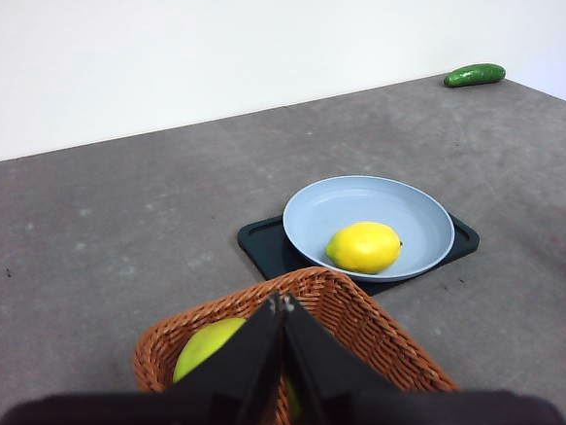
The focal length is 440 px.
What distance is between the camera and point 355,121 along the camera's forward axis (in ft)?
2.792

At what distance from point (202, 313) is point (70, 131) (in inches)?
19.62

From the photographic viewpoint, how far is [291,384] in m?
0.105

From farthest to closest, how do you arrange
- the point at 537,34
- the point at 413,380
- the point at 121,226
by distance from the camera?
the point at 537,34
the point at 121,226
the point at 413,380

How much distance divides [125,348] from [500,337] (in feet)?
1.182

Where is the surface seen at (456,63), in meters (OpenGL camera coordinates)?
(0.426, 0.364, -1.093)

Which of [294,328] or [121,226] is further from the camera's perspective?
[121,226]

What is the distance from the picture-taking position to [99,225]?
56.6 cm

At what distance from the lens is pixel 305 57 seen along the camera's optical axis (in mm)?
870

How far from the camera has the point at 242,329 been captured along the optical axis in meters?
0.105

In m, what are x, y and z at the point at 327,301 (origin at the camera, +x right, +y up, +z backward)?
(0.042, -0.082, -0.409)

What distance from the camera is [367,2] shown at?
0.873 metres

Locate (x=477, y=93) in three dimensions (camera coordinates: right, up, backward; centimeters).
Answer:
(42.7, 26.1, -98.1)

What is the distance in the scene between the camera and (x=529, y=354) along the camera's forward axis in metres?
0.418

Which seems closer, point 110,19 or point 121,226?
point 121,226

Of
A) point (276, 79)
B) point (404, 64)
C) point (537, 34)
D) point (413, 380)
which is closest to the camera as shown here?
point (413, 380)

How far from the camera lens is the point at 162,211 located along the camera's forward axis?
1.948 ft

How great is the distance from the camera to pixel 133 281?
1.590 feet

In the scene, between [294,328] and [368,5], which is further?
[368,5]

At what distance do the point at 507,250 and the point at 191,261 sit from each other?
0.382 m

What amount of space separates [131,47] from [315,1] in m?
0.342

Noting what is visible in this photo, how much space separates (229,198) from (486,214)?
0.355 metres

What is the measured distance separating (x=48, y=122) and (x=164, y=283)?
38.6cm
